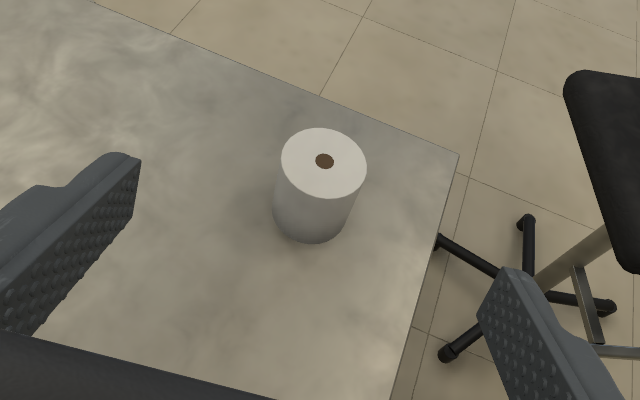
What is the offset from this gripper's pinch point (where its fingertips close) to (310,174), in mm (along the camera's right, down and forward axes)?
(-7, -33, 248)

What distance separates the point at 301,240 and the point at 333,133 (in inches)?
3.96

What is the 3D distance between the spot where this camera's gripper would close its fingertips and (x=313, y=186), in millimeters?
244

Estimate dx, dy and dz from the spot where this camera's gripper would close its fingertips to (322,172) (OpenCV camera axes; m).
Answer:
(0.002, -0.035, 0.251)

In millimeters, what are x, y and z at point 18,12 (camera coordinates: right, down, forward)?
(-327, -204, 544)

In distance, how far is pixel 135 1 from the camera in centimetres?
190.4

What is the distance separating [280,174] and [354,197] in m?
0.06

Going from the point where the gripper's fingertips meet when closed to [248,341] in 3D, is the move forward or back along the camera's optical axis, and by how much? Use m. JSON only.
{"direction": "forward", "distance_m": 0.249}

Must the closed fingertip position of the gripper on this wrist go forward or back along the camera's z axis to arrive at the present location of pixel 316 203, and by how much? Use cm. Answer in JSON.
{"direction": "forward", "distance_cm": 24.5}

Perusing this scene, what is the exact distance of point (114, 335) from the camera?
386 millimetres

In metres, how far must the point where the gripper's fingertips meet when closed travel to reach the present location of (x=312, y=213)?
0.26

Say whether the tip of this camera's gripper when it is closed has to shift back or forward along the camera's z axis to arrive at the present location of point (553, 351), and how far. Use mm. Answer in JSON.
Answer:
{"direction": "back", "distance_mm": 34}

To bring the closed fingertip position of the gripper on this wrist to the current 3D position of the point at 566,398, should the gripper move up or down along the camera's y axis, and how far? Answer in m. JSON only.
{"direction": "down", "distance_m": 0.030}

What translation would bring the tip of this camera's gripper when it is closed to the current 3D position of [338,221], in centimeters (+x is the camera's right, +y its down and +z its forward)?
(1.6, 0.6, 28.2)

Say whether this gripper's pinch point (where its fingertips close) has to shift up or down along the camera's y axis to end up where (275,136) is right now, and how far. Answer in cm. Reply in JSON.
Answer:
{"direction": "up", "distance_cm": 7.8}

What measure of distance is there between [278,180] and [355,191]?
6.6 cm

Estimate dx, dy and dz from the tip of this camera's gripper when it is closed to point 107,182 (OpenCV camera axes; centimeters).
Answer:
(-5.3, -1.7, -2.7)

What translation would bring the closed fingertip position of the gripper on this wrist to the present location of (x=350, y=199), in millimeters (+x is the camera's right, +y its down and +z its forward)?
(25, -13, 255)

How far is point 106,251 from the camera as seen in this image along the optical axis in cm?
42.0

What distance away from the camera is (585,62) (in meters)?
2.20
